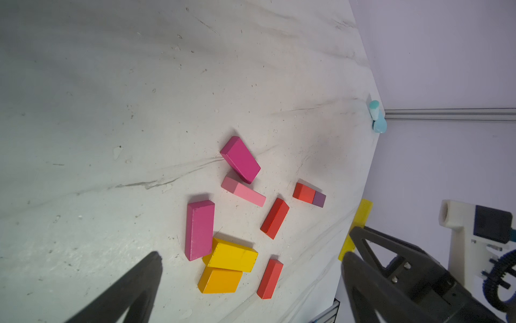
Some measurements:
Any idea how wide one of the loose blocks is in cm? around 3.1 cm
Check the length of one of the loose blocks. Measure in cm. around 6.3 cm
